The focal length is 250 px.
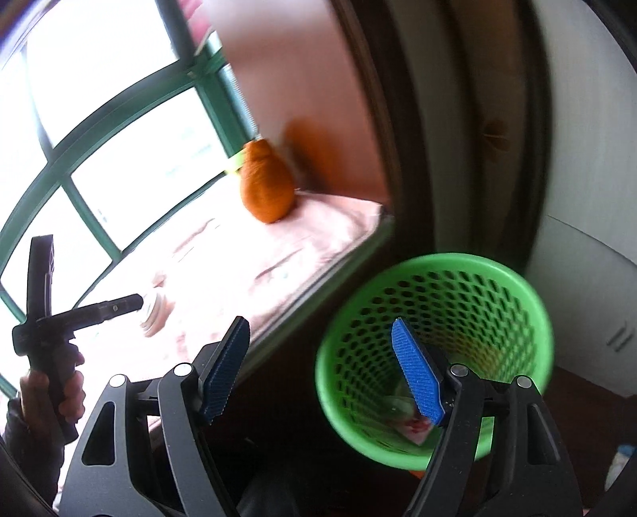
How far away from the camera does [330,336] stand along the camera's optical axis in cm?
29.0

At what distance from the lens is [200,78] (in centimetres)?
62.7

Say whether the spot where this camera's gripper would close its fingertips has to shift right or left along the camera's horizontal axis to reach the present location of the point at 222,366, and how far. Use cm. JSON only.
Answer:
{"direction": "left", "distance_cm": 3.8}

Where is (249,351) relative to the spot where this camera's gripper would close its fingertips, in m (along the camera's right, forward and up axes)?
(-0.080, 0.121, -0.068)

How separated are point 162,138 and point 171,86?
0.646 ft

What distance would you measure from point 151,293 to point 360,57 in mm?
462

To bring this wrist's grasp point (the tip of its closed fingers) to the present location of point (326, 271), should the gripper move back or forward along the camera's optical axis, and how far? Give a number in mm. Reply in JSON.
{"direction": "forward", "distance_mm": 165}

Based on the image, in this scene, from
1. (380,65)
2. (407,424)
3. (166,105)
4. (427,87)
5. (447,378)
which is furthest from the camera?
(166,105)

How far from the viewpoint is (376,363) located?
36.4 centimetres

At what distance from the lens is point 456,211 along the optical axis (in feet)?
1.589

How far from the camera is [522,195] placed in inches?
16.68

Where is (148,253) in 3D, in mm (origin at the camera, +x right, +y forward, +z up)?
(-509, 597, 11)

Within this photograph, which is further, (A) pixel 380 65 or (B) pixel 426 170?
(B) pixel 426 170

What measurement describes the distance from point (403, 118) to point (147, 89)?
85.1 centimetres

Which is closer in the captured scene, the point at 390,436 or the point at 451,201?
the point at 390,436

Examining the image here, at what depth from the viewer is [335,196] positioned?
397 millimetres

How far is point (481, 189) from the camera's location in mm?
490

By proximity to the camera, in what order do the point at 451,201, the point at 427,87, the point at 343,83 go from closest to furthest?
the point at 343,83, the point at 427,87, the point at 451,201

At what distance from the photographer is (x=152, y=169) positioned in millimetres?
699

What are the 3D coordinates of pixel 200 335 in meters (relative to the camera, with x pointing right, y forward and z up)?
(-0.157, 0.282, -0.102)

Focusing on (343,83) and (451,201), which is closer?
(343,83)

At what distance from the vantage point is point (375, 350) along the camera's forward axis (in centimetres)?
36.2

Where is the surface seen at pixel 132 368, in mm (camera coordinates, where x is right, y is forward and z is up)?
(-302, 277, -179)

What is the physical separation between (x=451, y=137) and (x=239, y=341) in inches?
18.53

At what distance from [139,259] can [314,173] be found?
0.591 meters

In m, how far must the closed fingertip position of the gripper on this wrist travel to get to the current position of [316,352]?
0.213

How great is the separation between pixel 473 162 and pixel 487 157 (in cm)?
4.8
